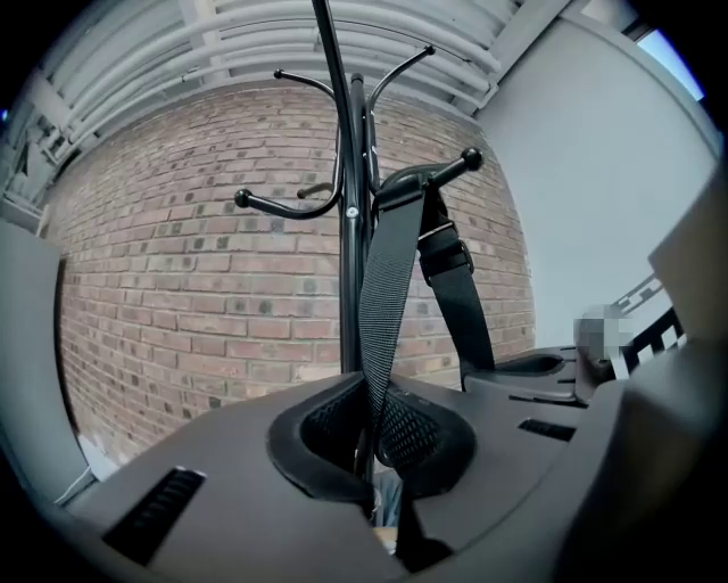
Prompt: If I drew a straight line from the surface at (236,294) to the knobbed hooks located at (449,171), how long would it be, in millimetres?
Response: 517 mm

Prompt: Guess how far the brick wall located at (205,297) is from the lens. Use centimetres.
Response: 37.9 cm

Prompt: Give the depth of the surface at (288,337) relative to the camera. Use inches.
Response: 16.5 in

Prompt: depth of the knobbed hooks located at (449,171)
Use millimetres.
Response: 127 mm

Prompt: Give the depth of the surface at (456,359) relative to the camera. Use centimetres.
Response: 52.0 cm

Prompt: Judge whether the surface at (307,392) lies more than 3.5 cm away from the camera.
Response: yes

